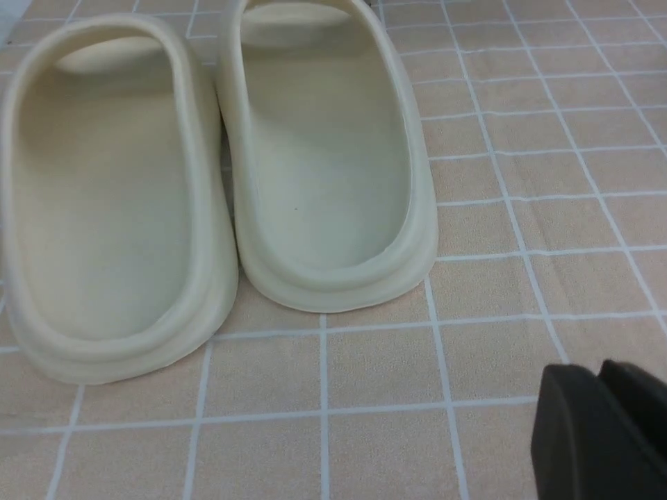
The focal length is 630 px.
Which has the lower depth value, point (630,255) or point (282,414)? Point (282,414), I think.
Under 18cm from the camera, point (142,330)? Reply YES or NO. NO
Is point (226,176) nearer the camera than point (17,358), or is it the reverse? It's point (17,358).
